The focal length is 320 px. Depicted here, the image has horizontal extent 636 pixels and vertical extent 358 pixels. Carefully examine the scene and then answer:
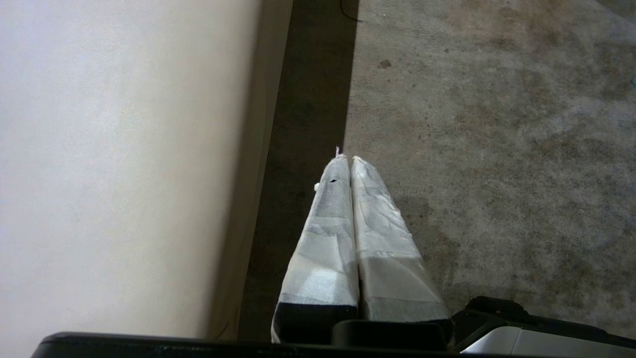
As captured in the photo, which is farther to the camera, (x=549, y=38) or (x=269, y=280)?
(x=549, y=38)

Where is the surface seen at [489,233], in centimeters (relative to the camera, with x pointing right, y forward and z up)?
(34.1, 64.1, -9.4)

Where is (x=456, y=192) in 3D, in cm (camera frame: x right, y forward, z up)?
(27.8, 64.9, -1.2)

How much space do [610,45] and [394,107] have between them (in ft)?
1.704

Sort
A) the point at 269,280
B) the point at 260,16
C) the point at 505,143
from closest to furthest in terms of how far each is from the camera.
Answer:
the point at 260,16 < the point at 269,280 < the point at 505,143

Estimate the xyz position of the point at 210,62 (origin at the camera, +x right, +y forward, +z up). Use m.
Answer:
(-0.078, 0.231, 0.089)

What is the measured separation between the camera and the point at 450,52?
2.272 ft

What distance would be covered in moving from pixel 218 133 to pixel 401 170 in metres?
0.490

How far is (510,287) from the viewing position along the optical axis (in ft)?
2.060

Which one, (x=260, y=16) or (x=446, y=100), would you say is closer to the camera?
(x=260, y=16)

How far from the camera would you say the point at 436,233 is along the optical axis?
636mm

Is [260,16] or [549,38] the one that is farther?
[549,38]

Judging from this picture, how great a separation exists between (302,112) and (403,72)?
233 mm

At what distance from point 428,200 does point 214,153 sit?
515 millimetres

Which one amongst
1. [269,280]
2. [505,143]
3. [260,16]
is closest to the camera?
[260,16]

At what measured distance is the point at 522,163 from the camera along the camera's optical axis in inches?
26.15

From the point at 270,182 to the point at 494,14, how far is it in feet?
2.042

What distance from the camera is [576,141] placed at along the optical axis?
0.676 meters

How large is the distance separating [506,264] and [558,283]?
0.363 ft

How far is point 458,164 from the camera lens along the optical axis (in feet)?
2.157

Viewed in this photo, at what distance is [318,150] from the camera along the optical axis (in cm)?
64.8

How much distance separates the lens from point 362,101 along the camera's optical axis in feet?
2.190

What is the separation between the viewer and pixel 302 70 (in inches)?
26.39
